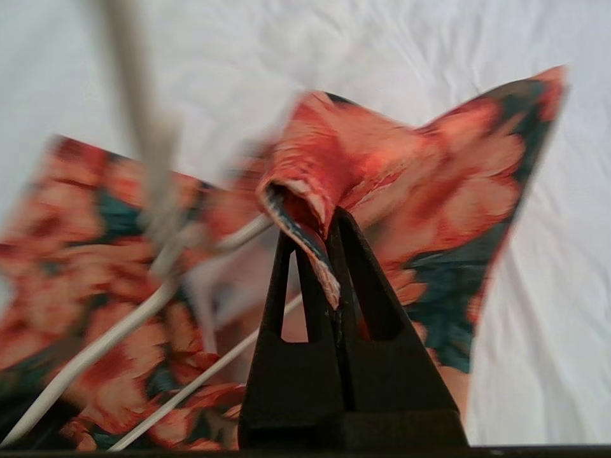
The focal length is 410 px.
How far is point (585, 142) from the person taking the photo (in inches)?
21.61

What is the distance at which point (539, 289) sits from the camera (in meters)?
0.464

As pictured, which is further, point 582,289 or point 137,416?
point 582,289

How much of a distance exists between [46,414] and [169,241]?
7.74 inches

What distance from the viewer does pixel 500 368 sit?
0.433 m

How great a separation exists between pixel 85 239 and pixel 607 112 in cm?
67.9

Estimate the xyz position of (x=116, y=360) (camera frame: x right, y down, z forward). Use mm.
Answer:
(-180, 125, 377)

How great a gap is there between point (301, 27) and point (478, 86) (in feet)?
0.842

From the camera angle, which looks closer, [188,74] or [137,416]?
[137,416]

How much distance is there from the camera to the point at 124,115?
1.583 ft

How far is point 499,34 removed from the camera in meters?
0.597

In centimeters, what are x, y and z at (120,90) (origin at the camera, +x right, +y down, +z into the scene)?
(-22.9, -17.1, 49.3)

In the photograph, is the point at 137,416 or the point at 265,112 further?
the point at 265,112

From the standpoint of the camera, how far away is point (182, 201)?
0.452 metres

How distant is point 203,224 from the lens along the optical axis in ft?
1.462

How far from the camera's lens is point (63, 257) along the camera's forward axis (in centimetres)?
40.7

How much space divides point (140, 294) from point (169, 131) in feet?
0.652
